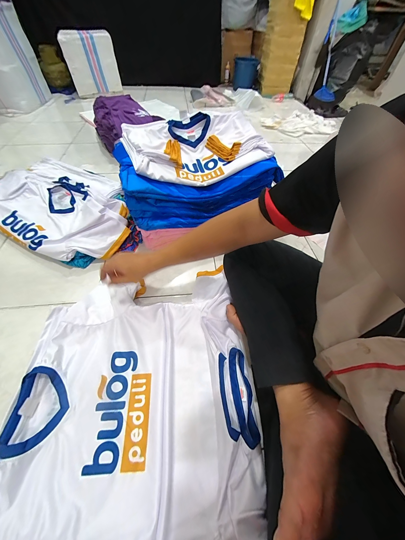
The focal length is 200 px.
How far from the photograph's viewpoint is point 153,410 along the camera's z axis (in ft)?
1.549

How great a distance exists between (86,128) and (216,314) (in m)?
1.836

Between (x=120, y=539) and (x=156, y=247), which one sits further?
(x=156, y=247)

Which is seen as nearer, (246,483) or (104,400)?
(246,483)

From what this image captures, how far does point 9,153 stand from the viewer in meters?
1.313

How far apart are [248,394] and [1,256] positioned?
956mm

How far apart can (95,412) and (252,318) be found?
0.427m

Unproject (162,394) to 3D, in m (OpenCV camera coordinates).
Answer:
(-0.097, 0.302, 0.491)

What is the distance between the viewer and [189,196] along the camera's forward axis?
681 mm

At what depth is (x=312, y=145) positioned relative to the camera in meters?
1.616

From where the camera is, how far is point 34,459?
16.17 inches

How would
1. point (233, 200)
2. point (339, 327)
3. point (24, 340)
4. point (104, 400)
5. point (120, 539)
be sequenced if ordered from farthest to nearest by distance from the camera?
point (233, 200)
point (24, 340)
point (104, 400)
point (120, 539)
point (339, 327)

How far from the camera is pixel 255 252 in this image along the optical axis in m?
0.530

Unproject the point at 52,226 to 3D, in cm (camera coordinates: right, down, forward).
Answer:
(-57.5, -16.7, 77.8)

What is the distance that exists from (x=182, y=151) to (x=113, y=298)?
58.1cm

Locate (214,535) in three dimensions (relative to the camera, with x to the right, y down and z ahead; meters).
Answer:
(0.020, 0.466, 0.355)

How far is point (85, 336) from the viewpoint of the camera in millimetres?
560

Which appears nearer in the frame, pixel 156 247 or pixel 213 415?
pixel 213 415

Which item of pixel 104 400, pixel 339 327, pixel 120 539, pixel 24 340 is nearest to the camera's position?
pixel 339 327

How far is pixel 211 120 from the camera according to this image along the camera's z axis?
2.545ft

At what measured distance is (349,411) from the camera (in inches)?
13.75

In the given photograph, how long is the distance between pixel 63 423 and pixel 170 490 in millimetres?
270

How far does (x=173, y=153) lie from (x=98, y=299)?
0.542 meters
